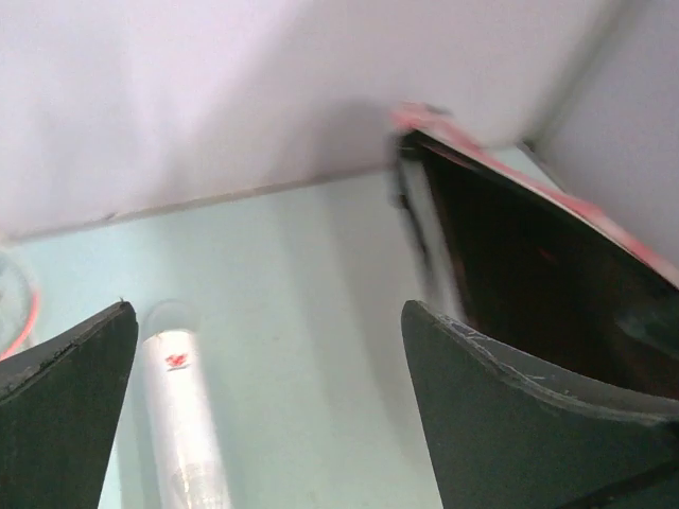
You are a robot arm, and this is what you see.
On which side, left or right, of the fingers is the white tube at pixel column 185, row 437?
Left.
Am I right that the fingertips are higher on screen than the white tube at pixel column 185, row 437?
Yes.
